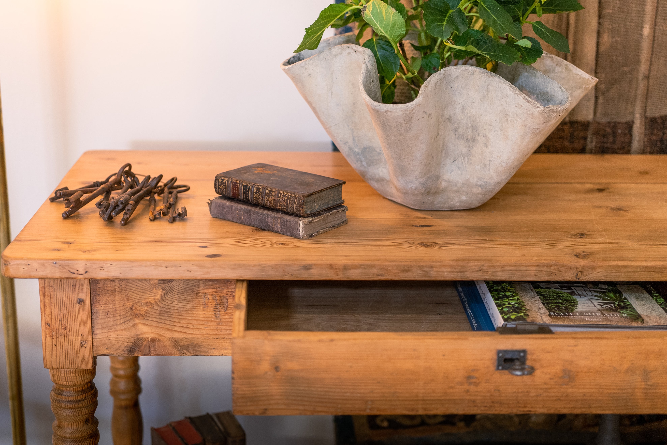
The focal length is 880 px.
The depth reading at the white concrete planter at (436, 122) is 1.112 m.
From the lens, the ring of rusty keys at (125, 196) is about 1.152 m away.
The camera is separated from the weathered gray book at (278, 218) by 1.104 m.
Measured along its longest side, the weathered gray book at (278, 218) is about 0.171 m.
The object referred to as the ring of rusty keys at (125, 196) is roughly 0.188 m long.
